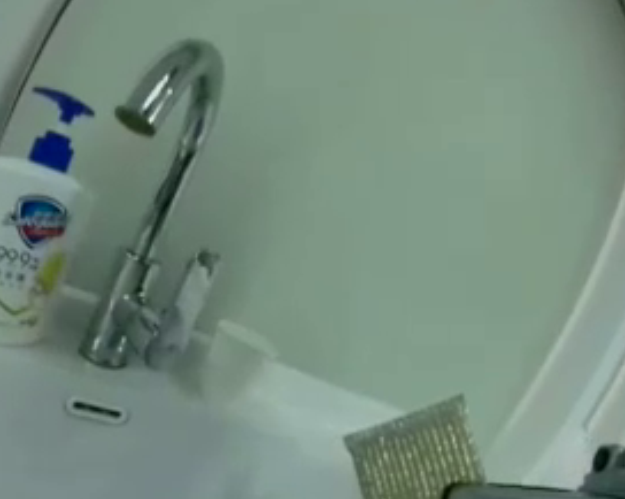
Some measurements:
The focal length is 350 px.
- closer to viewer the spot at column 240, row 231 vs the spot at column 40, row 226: spot at column 40, row 226
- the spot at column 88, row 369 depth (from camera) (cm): 24.1
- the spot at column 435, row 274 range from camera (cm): 76.7
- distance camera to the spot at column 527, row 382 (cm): 113.4
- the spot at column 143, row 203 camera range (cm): 47.1
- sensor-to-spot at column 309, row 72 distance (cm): 57.7
